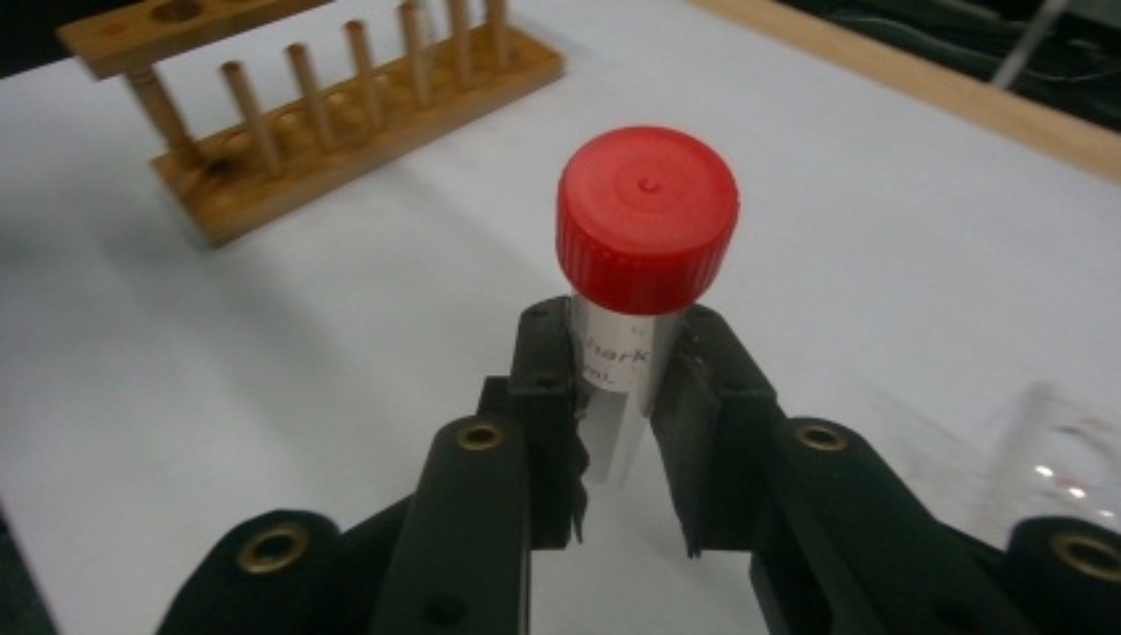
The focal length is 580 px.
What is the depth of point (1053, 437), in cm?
15.5
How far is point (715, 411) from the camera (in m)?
0.07
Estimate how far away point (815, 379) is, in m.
0.25
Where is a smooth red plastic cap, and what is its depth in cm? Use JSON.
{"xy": [649, 199], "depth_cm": 6.2}
